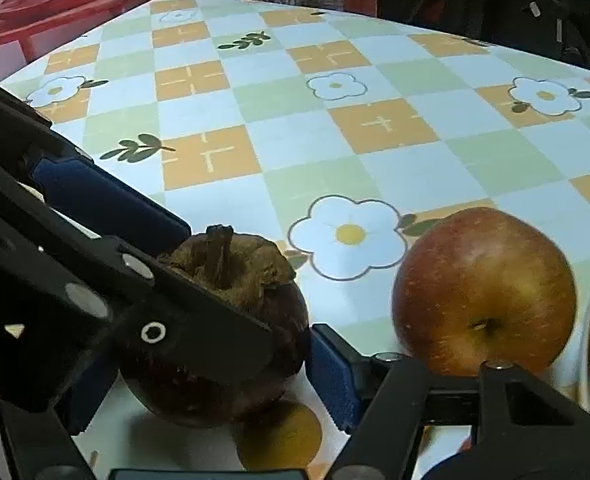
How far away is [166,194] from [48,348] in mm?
215

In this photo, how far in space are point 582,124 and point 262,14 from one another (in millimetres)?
319

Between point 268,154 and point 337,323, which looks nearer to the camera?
point 337,323

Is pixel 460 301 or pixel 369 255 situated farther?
pixel 369 255

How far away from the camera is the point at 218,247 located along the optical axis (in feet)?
0.401

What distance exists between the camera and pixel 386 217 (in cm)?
24.2

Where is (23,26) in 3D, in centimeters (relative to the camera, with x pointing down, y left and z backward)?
(-37.3, 46.1, -72.8)

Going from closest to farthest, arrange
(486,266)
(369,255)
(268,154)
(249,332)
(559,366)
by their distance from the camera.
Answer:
(249,332) < (486,266) < (559,366) < (369,255) < (268,154)

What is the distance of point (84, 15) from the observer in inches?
30.75

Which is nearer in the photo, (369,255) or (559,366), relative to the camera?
(559,366)

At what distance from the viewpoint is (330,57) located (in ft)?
1.231

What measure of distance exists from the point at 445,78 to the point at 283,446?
0.282m

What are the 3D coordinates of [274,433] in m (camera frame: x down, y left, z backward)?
(0.067, 0.005, -0.166)

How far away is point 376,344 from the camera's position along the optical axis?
0.192m

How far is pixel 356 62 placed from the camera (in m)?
0.366

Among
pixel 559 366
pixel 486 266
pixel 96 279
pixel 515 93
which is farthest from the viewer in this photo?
pixel 515 93

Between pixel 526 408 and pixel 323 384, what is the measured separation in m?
0.055

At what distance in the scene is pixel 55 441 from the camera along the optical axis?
0.063 metres

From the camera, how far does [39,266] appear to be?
0.059m

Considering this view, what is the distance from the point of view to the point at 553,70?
34.9 centimetres

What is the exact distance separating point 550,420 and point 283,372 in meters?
0.074

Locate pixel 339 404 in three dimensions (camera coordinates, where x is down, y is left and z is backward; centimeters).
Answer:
(3.7, -1.1, -11.1)

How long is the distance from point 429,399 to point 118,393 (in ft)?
0.437
